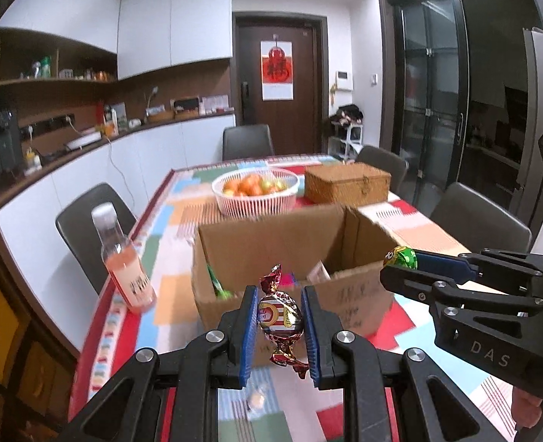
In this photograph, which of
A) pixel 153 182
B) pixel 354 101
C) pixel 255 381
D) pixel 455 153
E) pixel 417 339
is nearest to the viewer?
pixel 255 381

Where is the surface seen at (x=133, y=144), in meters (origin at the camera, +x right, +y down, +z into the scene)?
(-1.154, -0.652, 1.653)

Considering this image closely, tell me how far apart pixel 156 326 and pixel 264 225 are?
0.247 m

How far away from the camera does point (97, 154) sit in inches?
42.51

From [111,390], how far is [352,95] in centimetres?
269.9

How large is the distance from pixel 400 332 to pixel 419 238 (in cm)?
31.2

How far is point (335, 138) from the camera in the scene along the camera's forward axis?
2.235m

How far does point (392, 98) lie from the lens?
162.4 cm

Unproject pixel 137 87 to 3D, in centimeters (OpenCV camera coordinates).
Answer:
(-127.4, -127.9, 170.0)

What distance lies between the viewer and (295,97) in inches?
89.46

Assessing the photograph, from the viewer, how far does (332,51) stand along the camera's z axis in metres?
1.916

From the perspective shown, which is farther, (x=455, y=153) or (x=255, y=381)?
(x=455, y=153)

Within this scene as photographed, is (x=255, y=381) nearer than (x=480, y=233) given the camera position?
Yes

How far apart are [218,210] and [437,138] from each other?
62.87 inches

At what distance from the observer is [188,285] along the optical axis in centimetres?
41.6

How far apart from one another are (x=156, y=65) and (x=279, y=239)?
6.445ft

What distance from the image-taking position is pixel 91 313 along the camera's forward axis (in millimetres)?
832

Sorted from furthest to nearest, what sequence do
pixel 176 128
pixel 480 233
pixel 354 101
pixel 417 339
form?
pixel 354 101 > pixel 176 128 > pixel 480 233 > pixel 417 339

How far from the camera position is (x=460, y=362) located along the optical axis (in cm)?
21.7

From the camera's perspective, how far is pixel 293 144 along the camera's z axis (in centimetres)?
252.5

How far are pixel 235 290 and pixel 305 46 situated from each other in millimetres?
2607

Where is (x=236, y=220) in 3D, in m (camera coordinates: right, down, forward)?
(-0.048, 0.000, 0.318)

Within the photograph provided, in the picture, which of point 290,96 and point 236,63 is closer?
point 236,63
